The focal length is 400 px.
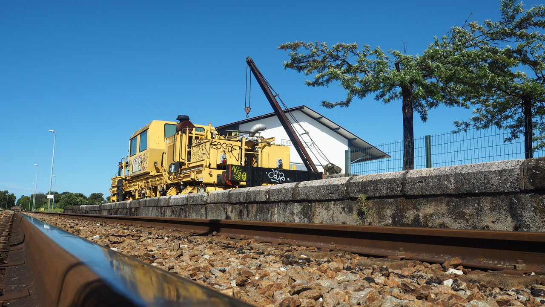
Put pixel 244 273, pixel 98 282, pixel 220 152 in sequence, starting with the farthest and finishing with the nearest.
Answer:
1. pixel 220 152
2. pixel 244 273
3. pixel 98 282

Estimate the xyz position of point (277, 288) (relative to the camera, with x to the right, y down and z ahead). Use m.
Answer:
(0.03, 0.75, 2.22)

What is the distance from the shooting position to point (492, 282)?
2314 mm

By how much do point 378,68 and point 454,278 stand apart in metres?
14.5

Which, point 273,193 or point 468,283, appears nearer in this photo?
point 468,283

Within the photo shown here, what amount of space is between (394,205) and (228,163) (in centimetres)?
783

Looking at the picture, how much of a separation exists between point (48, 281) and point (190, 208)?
8107 millimetres

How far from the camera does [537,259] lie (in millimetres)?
2611

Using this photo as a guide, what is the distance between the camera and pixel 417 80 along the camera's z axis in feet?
49.3

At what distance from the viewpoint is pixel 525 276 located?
238cm

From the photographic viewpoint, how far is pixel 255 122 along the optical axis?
3453 cm

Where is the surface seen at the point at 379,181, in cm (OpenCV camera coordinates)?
(130, 33, 489)

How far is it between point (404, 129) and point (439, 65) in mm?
2857

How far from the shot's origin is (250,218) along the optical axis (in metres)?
7.25

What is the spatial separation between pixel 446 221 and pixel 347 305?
2.75 metres

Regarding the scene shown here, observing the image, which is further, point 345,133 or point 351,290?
point 345,133

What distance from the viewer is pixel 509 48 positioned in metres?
15.2

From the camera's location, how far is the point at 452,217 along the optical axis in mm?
4145

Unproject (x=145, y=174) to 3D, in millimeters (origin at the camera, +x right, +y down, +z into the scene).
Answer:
(-4512, 748, 14273)

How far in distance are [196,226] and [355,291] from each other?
200 inches

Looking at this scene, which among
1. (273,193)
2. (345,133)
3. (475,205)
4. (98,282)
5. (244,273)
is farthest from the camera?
(345,133)

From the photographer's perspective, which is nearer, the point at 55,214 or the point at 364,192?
the point at 364,192

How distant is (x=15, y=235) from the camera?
18.4 ft
